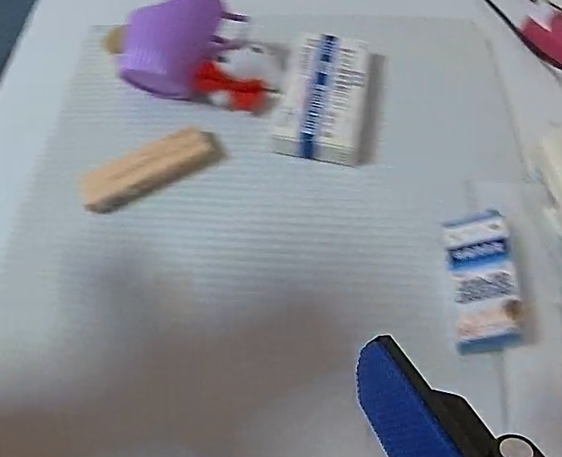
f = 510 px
Query: Is distance camera to the spot at pixel (398, 292) smaller than 20 centimetres? Reply YES or NO.
Result: NO
Query: Please report the distance between the lens and the spot at pixel (135, 316).
Result: 28.8 centimetres
Query: If I'm looking through this camera, how far away is the spot at pixel (164, 35)?
Result: 32.8 centimetres
